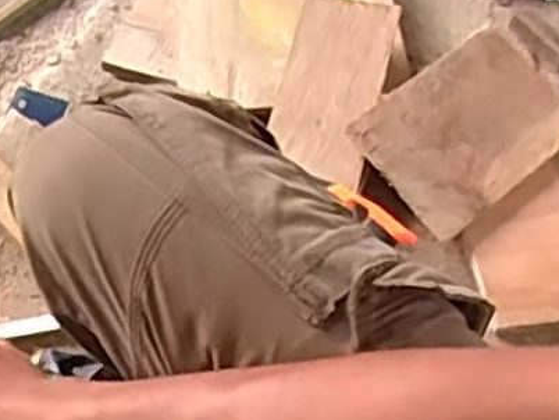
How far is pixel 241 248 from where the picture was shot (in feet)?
1.515

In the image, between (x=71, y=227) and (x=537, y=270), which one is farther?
(x=537, y=270)

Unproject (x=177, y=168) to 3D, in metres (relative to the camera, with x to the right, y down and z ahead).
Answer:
(-0.052, -0.021, 0.478)

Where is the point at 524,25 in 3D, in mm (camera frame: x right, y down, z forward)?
(265, -200, 1031)

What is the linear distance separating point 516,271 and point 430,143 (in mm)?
142

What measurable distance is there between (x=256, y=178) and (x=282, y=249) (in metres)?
0.047

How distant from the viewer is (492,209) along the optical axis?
90.8 centimetres

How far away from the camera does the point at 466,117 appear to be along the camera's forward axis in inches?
36.65

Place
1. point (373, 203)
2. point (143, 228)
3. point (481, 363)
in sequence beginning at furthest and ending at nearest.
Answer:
point (373, 203)
point (143, 228)
point (481, 363)

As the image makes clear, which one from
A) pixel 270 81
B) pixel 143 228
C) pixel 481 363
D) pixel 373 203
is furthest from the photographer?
pixel 270 81

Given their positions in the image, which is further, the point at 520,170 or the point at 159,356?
the point at 520,170

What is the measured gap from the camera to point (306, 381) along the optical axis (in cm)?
41.2

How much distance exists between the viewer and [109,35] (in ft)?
3.391

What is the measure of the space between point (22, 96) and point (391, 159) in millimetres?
399

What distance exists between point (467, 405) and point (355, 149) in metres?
0.565

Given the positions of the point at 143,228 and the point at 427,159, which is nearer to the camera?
the point at 143,228

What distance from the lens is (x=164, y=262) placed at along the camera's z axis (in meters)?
0.466

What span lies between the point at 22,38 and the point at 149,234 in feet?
2.173

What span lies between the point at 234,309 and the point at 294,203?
0.067 metres

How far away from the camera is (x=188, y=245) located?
0.464 m

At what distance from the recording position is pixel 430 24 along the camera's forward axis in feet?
3.529

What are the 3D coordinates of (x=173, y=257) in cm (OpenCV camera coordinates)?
(-5.3, 2.4, 46.5)

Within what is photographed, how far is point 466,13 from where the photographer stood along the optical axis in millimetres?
1076
